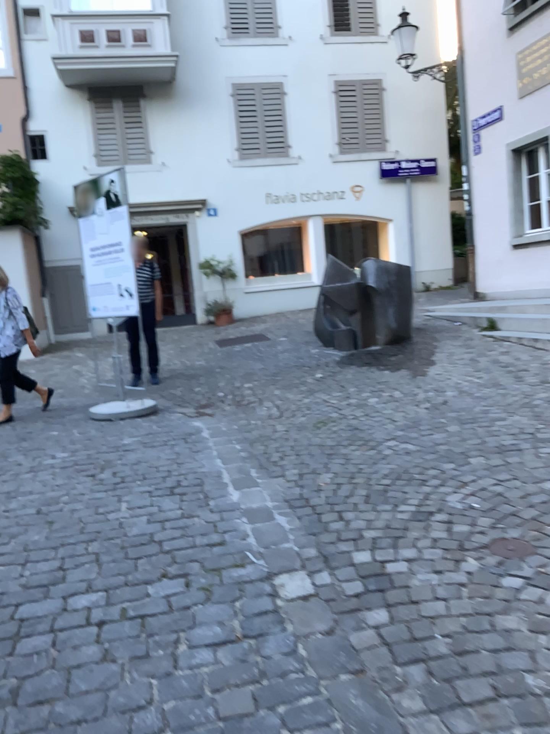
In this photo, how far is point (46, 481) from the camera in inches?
157

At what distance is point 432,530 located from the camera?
2.77 meters

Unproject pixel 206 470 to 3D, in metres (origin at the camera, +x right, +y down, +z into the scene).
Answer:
(-0.44, 0.72, 4.00)

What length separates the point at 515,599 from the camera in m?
2.16

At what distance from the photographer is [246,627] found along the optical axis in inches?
86.5

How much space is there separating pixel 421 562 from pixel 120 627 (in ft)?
3.94

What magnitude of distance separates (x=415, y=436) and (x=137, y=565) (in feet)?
7.23

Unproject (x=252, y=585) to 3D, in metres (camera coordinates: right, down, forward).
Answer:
(-0.09, 0.92, 2.50)

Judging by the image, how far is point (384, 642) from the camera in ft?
6.67

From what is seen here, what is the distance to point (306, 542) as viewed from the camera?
2.83m

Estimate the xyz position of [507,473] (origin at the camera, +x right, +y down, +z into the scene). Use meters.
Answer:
(1.26, 0.62, 3.33)

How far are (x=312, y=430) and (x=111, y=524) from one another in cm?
190

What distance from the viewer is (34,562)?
285cm

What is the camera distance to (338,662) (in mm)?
1958

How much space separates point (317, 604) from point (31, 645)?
1047 millimetres

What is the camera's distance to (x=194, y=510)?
3320 mm

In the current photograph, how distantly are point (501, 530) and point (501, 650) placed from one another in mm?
847
